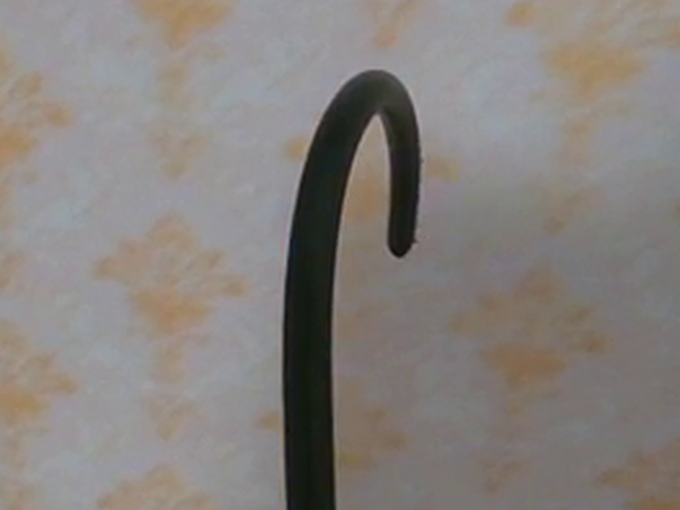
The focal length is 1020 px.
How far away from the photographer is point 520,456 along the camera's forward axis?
42.1 centimetres

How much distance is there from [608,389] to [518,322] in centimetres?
4.7

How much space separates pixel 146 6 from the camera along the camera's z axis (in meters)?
0.355

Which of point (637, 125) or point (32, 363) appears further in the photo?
point (32, 363)

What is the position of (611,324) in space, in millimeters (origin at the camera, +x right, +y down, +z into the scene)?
(103, 27, 388)

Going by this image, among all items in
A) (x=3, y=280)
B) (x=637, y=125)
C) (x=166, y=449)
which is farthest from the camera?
(x=166, y=449)

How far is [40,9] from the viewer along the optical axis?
36.0 cm

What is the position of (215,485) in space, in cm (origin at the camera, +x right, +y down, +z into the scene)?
(-5.5, 10.2, 44.8)

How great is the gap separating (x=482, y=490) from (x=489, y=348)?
71 millimetres

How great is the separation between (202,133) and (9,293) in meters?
0.114

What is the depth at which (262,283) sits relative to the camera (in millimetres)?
400

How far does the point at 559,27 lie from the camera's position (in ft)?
1.120

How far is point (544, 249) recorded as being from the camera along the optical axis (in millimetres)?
379

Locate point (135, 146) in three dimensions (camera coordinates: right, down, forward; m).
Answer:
(-0.077, -0.040, 0.380)

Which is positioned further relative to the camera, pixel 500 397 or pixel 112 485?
pixel 112 485

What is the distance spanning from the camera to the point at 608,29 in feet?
1.116

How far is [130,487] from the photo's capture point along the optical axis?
1.492 feet

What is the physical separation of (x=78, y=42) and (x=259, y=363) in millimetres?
145

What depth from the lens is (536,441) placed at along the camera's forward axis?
41.7cm

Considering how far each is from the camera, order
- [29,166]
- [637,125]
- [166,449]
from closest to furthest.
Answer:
[637,125]
[29,166]
[166,449]

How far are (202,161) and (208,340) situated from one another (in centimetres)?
7.8

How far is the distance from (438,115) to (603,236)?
0.248 feet
